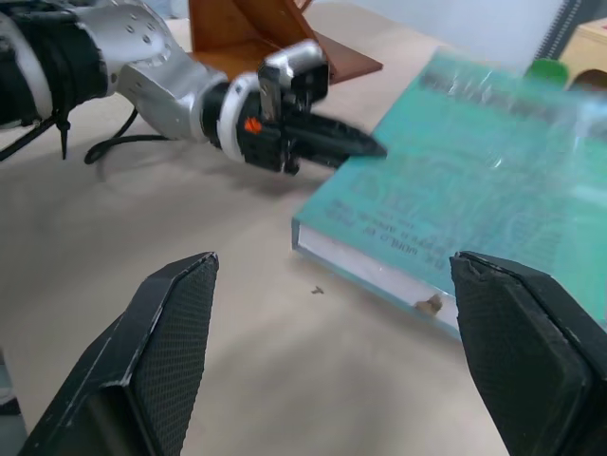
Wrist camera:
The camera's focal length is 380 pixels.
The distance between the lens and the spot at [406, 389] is 8.4 in.
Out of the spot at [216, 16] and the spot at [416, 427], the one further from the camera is the spot at [216, 16].
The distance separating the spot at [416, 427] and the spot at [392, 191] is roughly 5.3 in.
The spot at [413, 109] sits 11.4 in from the camera.
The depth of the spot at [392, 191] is 9.3 in.
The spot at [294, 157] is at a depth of 11.2 in.
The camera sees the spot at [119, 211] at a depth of 11.9 in.
